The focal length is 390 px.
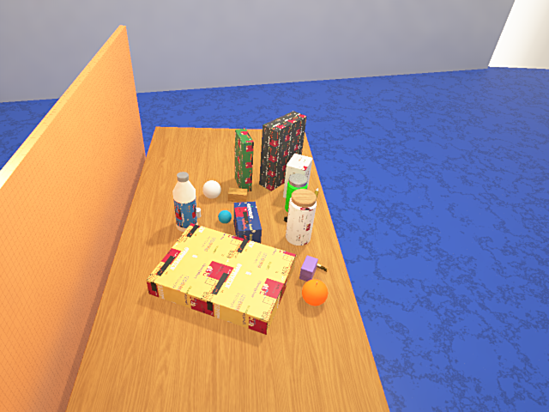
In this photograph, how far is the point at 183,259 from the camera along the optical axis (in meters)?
0.96

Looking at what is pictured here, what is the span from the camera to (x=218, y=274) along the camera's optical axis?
93.6cm

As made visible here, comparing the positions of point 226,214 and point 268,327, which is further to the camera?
point 226,214

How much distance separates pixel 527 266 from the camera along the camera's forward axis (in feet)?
8.11

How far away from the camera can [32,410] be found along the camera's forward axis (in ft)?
2.37

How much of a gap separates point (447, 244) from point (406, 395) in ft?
3.77

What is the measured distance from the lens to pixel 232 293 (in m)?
0.89

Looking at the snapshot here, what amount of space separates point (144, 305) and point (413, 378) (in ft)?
4.72

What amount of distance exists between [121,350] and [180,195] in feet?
1.32

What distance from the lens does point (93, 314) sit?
104.7 cm

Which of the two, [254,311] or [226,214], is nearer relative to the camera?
[254,311]

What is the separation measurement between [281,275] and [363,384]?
294 millimetres

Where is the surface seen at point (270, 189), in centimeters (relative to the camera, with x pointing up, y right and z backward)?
(5.5, -1.3, -129.7)

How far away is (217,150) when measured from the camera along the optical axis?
1.48m

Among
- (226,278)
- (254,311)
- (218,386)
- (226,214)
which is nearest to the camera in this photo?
(218,386)

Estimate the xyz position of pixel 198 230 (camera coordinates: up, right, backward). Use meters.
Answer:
(-0.065, -0.203, -1.050)

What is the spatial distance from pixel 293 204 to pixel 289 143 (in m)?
0.29

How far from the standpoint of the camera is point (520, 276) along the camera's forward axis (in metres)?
2.40

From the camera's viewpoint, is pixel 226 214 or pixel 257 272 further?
pixel 226 214

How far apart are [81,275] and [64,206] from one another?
193mm

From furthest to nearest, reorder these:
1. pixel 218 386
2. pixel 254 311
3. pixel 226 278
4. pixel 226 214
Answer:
pixel 226 214
pixel 226 278
pixel 254 311
pixel 218 386

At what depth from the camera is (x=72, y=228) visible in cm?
90.3

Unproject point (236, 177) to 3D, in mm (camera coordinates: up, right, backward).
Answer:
(96, -128, -1316)
